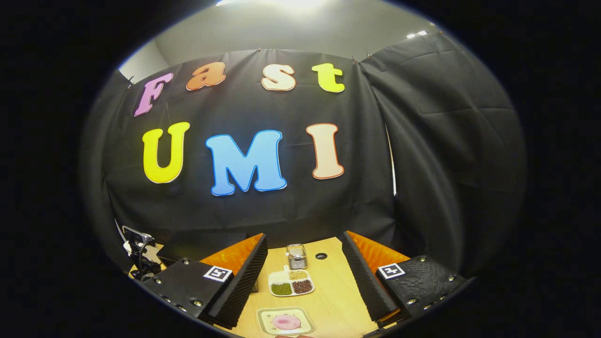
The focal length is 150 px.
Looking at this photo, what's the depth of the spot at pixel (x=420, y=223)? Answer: Approximately 22.7 in.
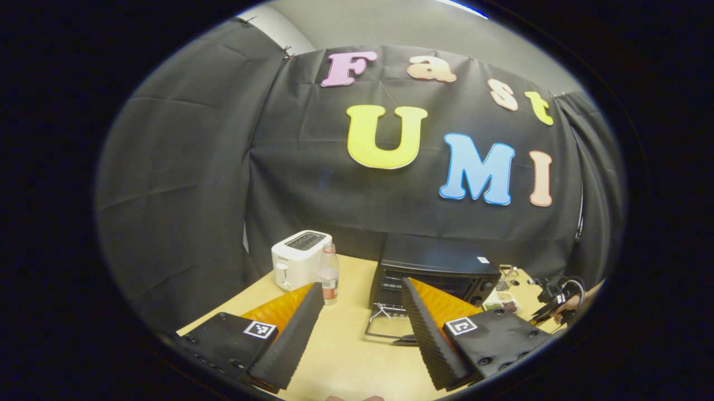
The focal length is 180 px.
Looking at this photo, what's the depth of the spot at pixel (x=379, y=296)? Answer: Approximately 17.6 in.
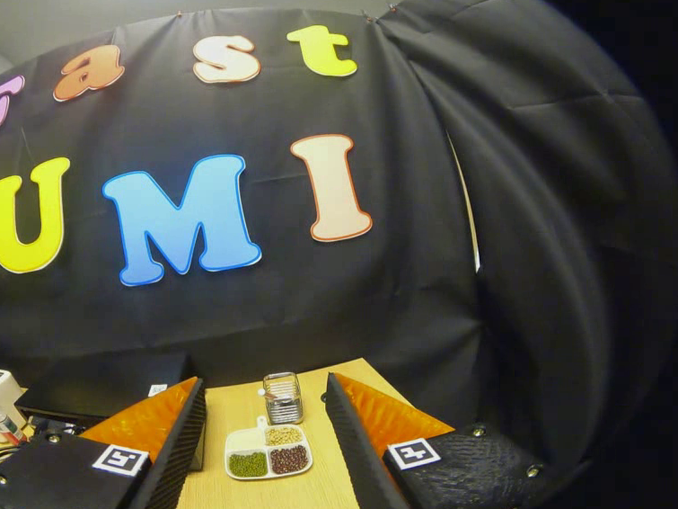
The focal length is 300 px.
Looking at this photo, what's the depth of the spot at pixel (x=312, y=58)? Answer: Approximately 27.0 in.
